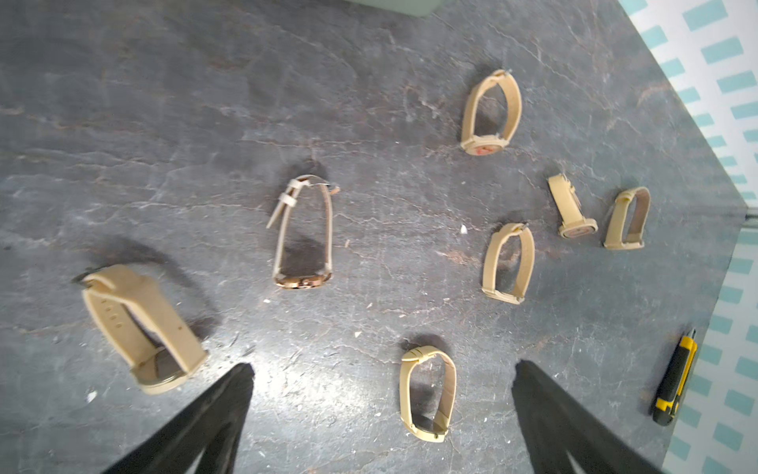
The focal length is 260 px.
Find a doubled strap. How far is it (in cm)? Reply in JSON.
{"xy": [309, 180], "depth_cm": 17.5}
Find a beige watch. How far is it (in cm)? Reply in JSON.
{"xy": [119, 292], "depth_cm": 12.4}
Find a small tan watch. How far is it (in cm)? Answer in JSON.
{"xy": [417, 356], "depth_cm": 25.2}
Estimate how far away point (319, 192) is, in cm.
18.1
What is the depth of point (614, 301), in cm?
39.4
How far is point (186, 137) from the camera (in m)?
0.131
